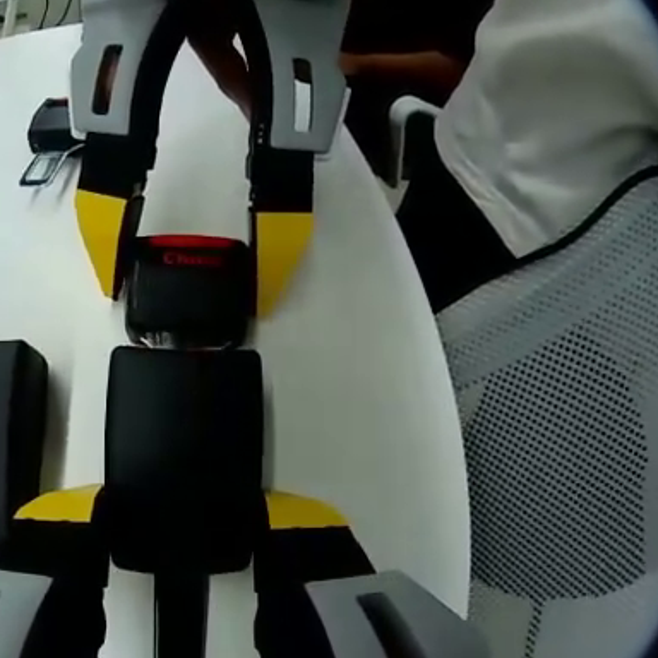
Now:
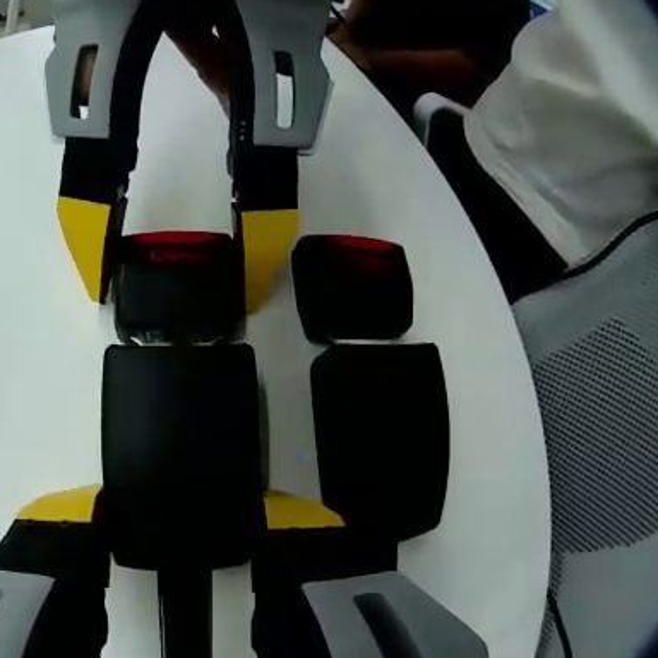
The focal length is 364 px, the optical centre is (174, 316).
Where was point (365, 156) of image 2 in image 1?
hidden
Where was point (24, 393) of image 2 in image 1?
out of view
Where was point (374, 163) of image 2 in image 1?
hidden
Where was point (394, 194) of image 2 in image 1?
hidden
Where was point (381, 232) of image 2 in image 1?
hidden
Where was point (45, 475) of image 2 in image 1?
out of view
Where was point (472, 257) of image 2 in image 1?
[387, 256]
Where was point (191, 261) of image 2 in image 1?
moved
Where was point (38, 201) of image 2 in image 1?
out of view
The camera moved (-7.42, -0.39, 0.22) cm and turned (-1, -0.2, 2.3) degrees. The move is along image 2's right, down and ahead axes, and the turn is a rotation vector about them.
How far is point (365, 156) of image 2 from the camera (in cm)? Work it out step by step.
Match in image 1: hidden, so can't triangulate
Depth by eye ≈ 21.6 cm
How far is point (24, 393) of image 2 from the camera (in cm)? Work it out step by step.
Match in image 1: out of view, so can't triangulate
Depth by eye ≈ 14.3 cm
